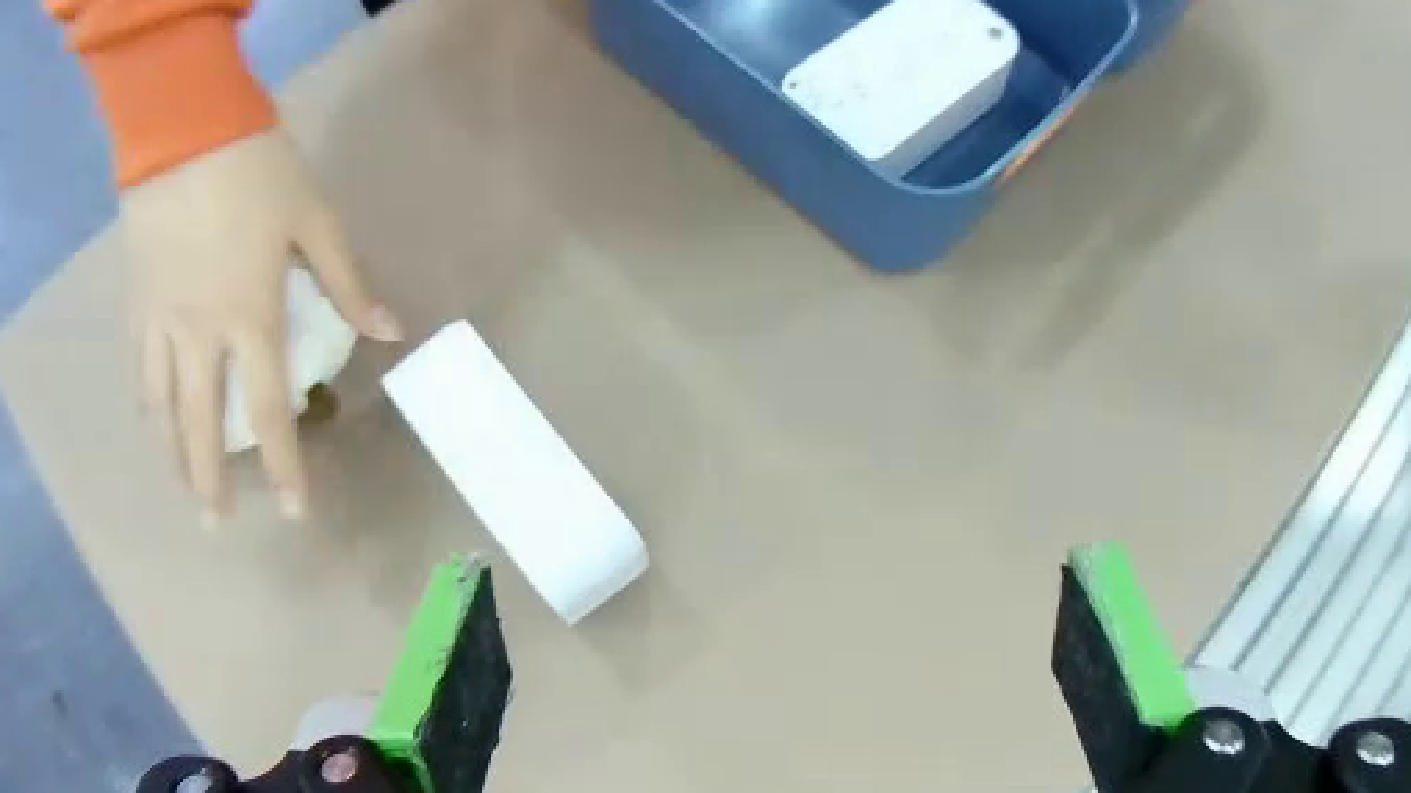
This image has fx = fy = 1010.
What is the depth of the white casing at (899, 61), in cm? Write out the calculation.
Physical size ≈ 8.0 cm
Edges: (866, 19), (956, 135)
Size in the image = √((956 - 866)² + (135 - 19)²) = 147 px
Depth = focal length · physical size / size in the image = 1010 · 8.0 / 147 = 55.0 cm
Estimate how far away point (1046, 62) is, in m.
0.589
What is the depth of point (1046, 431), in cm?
50.3
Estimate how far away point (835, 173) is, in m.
0.478
